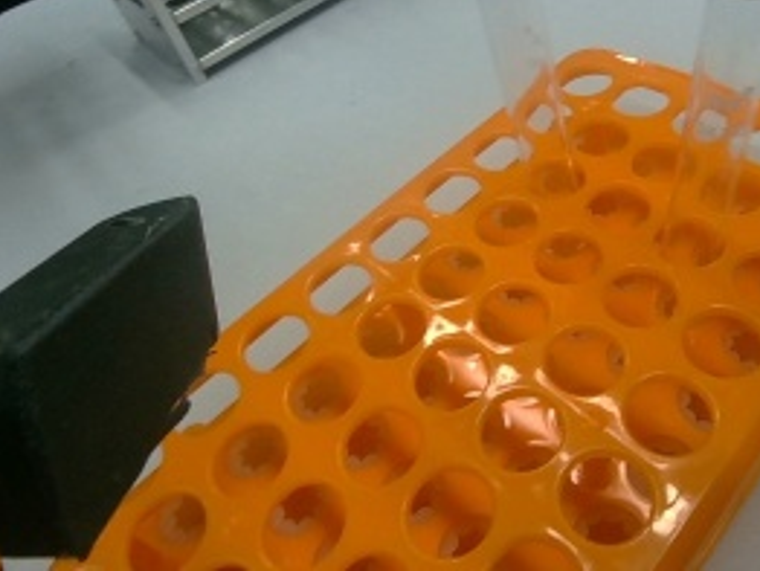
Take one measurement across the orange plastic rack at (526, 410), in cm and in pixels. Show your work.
Real size ≈ 12.4 cm
Opposite edges: (329, 246), (722, 529)
Size in the image = √((722 - 329)² + (529 - 246)²) = 484 px
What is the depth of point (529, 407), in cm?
14.4
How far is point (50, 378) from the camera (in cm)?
6.0
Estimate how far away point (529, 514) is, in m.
0.126
